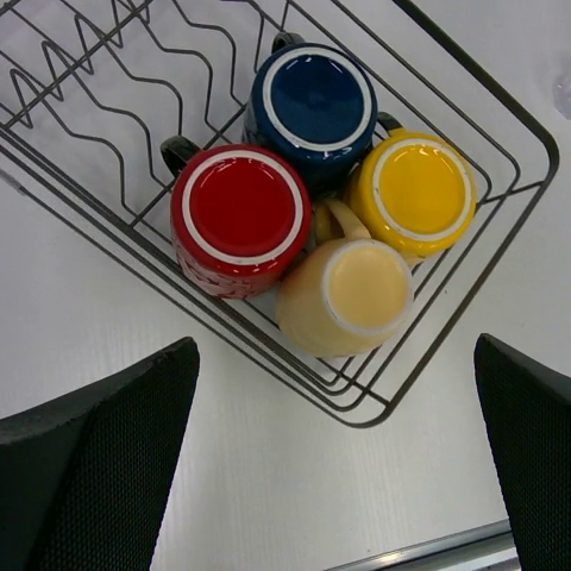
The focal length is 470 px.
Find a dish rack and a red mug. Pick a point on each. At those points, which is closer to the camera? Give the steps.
Dish rack: pixel (73, 92), depth ~ 35.6 cm
Red mug: pixel (242, 214), depth ~ 27.2 cm
Compare the depths: 27.2 < 35.6
Closer: red mug
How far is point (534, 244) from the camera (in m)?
0.45
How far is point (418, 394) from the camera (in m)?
0.40
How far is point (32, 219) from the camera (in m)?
0.34
